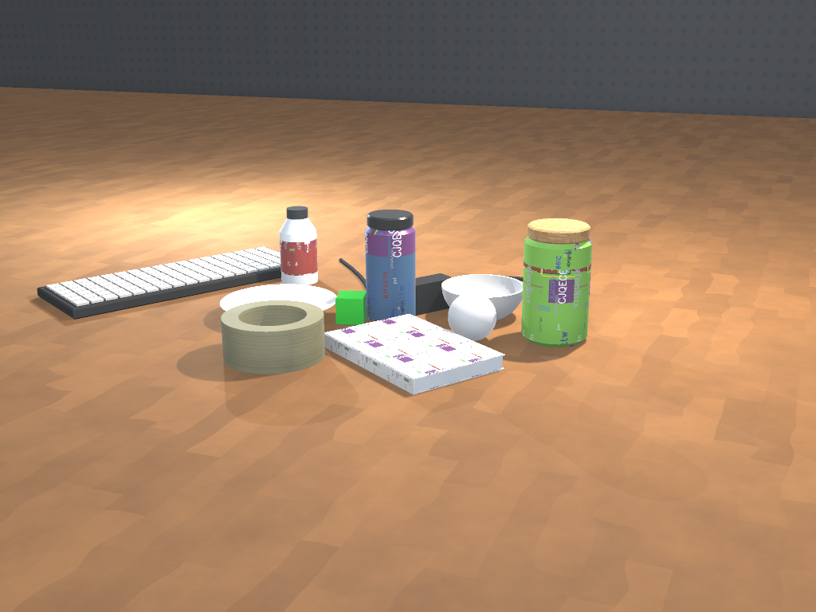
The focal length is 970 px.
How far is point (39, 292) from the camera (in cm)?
130.2
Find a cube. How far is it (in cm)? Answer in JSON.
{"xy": [351, 307], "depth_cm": 118.4}
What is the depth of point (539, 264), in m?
1.085
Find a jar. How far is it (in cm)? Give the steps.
Position in the image: (390, 264)
Opposite edges: (389, 209), (390, 317)
Apparent span = √((390 − 389)² + (317 − 209)²) = 108 px
Physical span ≈ 13.0 cm
Distance from the camera = focal length × physical span / apparent span = 970 × 13.0 / 108 = 116.8 cm
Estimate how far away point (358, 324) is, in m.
1.190
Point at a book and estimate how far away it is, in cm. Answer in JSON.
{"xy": [413, 353], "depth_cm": 104.6}
